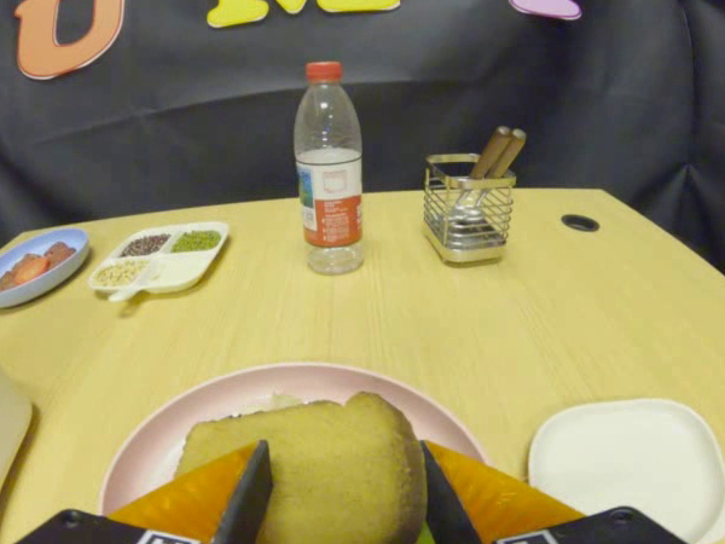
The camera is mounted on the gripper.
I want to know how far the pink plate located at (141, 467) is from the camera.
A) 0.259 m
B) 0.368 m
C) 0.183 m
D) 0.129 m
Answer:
C
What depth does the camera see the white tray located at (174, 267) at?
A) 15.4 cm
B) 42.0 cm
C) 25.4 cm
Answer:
B
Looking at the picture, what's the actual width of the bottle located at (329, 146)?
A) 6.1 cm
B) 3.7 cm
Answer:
A
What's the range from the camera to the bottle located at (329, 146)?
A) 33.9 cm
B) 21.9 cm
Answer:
A
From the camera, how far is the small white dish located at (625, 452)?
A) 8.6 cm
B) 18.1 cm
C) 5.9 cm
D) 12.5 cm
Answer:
B
